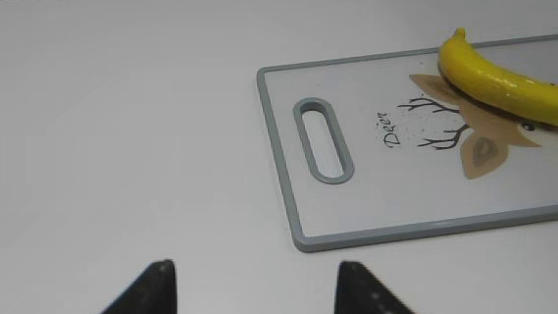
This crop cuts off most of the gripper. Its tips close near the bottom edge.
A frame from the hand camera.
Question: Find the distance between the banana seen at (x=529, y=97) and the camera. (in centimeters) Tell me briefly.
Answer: That's 43.0 cm.

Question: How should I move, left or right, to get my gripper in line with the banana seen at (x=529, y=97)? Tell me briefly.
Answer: Right.

